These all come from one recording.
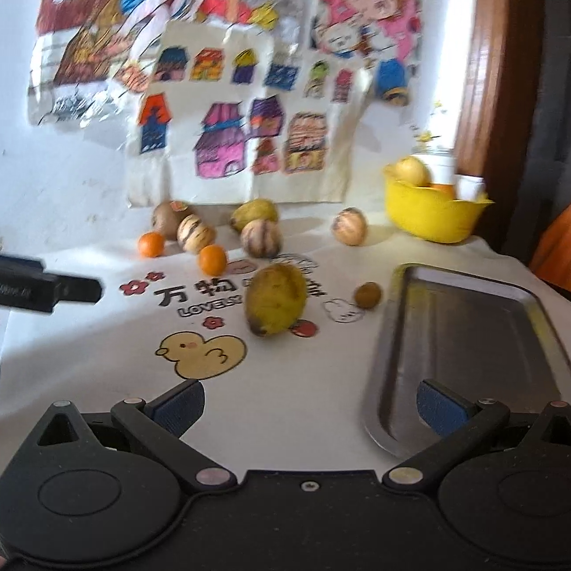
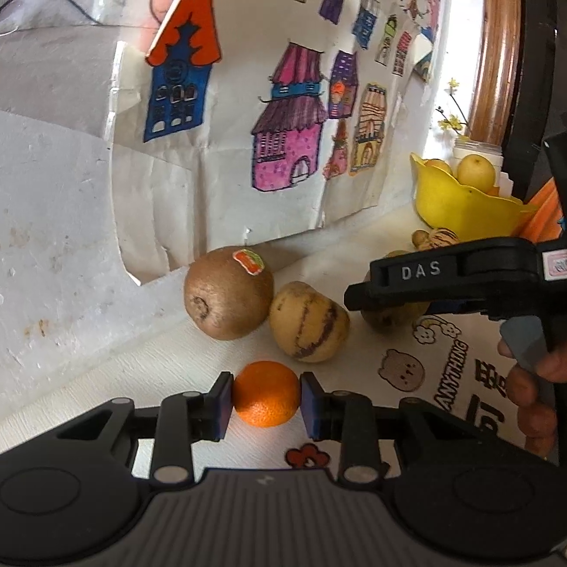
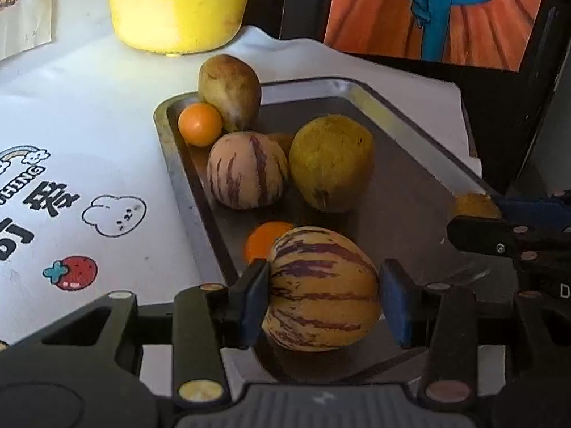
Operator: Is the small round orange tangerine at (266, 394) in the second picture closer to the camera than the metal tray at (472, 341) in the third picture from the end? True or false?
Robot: True.
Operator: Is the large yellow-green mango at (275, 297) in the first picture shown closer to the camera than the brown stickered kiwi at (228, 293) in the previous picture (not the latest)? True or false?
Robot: False.
